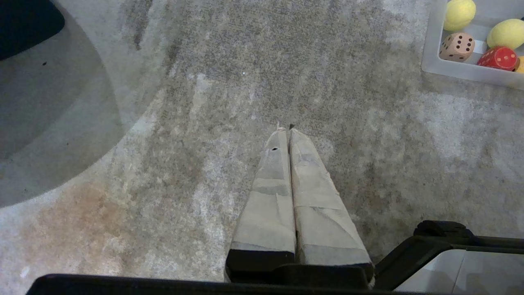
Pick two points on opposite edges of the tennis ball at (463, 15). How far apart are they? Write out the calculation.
Actual size ~ 5.8 cm
Edge pixels: (445, 15), (474, 15)
Apparent size = 474 - 445 = 29 px
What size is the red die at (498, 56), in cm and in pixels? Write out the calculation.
Actual size ~ 4.7 cm
Edge pixels: (496, 68), (500, 46)
Apparent size = sqrt((500 - 496)**2 + (68 - 46)**2) = 22 px
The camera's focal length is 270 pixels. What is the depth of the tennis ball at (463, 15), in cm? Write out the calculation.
Distance from the camera = focal length * actual size / apparent size = 270 * 5.8 / 29 = 54.0 cm
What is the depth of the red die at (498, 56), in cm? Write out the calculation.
Distance from the camera = focal length * actual size / apparent size = 270 * 4.7 / 22 = 57.7 cm
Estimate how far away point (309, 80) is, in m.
0.613
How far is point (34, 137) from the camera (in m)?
0.624
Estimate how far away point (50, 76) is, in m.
0.634
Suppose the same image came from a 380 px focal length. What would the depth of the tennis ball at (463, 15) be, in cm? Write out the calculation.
Distance from the camera = focal length * actual size / apparent size = 380 * 5.8 / 29 = 76.0 cm
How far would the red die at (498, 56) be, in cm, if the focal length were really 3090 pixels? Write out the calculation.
Distance from the camera = focal length * actual size / apparent size = 3090 * 4.7 / 22 = 660.1 cm
